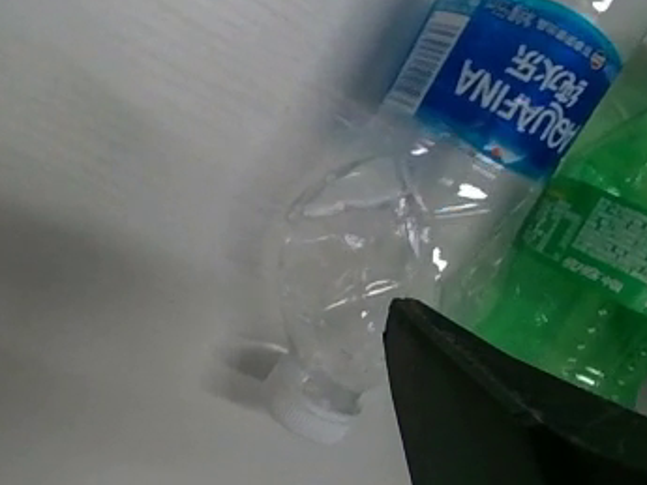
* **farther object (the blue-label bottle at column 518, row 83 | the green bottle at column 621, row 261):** the green bottle
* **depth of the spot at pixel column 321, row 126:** 244 millimetres
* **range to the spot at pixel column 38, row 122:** 204 millimetres
